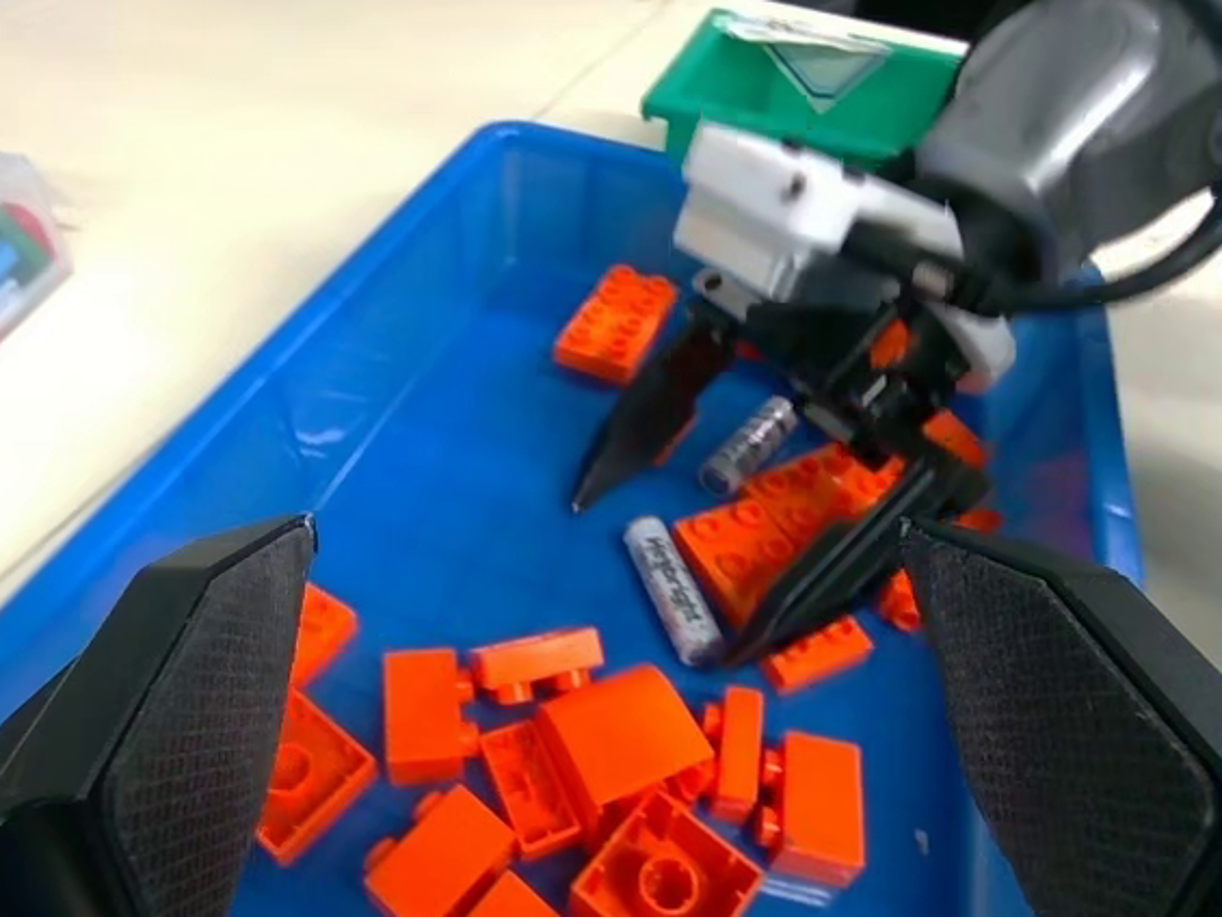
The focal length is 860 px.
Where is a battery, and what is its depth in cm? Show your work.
Pixel: (682, 606)
Opposite edges: (638, 520), (708, 661)
Span in pixels = √((708 − 638)² + (661 − 520)²) = 157 px
Physical span ≈ 4.8 cm
Distance = focal length × physical span ÷ span in pixels = 860 × 4.8 ÷ 157 = 26.3 cm
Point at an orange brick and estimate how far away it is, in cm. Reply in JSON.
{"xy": [608, 336], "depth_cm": 32.6}
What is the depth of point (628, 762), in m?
0.193
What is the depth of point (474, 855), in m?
0.193
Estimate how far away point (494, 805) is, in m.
0.211
